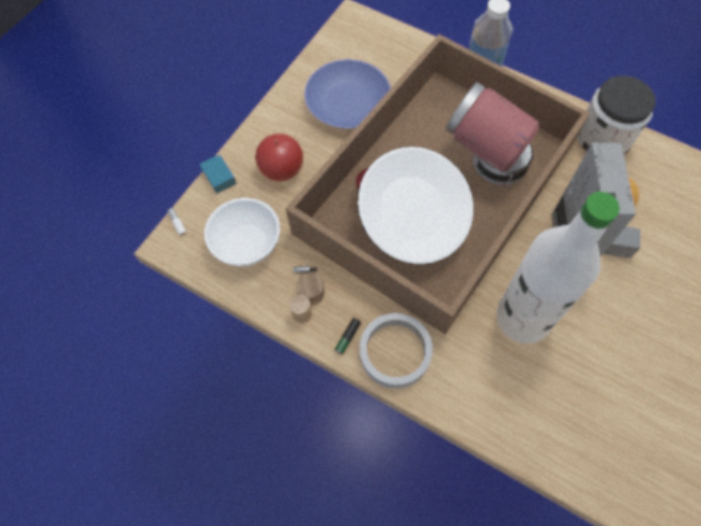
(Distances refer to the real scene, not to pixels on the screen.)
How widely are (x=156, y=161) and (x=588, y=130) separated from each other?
143.2cm

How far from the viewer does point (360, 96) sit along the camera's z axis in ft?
3.176

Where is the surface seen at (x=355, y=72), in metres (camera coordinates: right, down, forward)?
(0.009, -0.309, 0.978)

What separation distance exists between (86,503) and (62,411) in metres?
0.243

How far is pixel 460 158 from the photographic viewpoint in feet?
3.010

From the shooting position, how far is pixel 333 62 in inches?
38.20

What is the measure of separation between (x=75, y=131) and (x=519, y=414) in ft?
5.768

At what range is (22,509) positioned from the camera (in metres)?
1.529

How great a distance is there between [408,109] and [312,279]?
33.4 centimetres

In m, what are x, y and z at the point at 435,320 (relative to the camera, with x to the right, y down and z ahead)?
(0.110, 0.074, 0.786)

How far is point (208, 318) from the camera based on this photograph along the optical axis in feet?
5.636

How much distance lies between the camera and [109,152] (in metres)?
1.954

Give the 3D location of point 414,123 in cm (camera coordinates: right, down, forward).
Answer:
(10.1, -22.1, 94.6)

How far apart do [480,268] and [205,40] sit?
1.730 m

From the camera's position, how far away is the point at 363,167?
914mm

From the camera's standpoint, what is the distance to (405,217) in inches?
32.45

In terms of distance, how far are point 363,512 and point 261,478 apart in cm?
26.5

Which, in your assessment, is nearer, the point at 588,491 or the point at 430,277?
the point at 588,491

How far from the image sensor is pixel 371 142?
3.009ft
